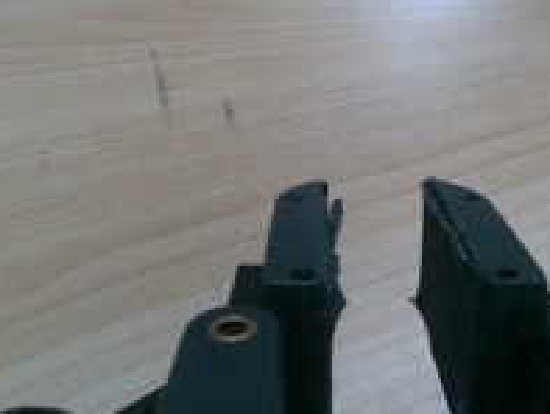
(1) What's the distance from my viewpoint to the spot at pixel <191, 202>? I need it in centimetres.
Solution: Approx. 19.6 cm
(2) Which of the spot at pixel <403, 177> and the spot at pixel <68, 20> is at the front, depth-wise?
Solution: The spot at pixel <403, 177>
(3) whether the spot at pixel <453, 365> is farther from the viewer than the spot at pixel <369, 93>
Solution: No
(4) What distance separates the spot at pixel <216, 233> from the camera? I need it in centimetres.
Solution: Approx. 18.9 cm
